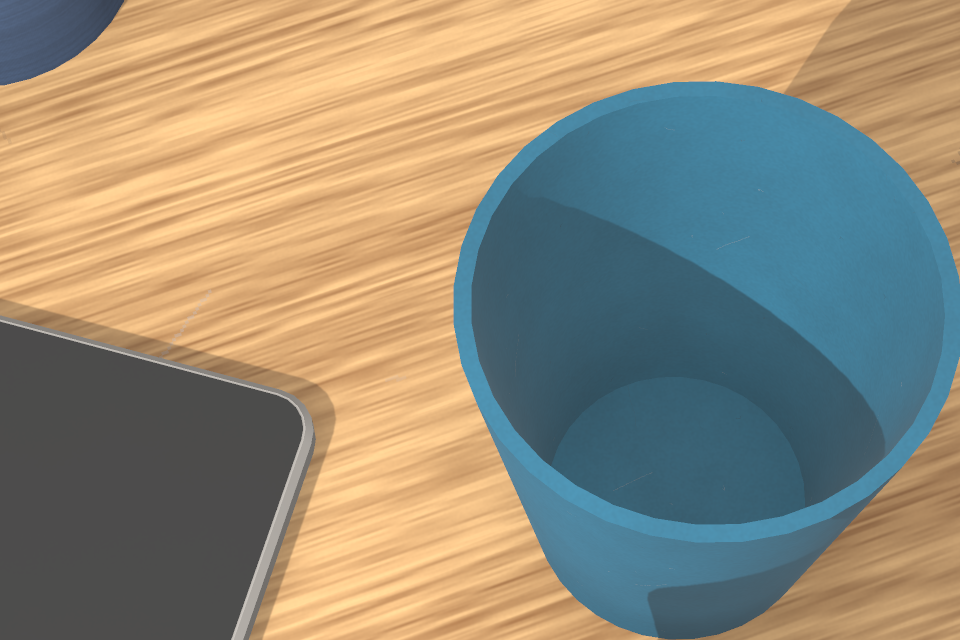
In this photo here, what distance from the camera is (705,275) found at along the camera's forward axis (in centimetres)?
42.5

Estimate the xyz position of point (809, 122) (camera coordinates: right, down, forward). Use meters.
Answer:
(0.057, -0.034, 0.375)

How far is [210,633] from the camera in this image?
0.435 meters

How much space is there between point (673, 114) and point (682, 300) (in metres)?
0.062

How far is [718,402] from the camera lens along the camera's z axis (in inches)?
17.97

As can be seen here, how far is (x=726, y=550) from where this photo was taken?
1.147 feet

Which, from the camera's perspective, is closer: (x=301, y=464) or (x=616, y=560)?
(x=616, y=560)

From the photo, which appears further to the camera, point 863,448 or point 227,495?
point 227,495

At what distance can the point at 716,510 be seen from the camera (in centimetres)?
44.7

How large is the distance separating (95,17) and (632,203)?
0.520 ft

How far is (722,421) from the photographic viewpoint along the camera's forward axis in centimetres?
45.5

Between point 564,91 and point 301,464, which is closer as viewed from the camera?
point 301,464

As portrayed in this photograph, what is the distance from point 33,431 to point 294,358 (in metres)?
0.058

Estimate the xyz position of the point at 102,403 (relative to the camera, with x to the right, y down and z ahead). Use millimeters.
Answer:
(-80, 18, 456)

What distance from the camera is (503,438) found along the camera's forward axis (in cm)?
35.1

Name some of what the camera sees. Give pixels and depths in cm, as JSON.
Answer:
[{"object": "cup", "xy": [702, 343], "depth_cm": 44.6}]

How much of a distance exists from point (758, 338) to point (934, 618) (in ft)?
0.223

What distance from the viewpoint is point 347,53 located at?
0.499 metres
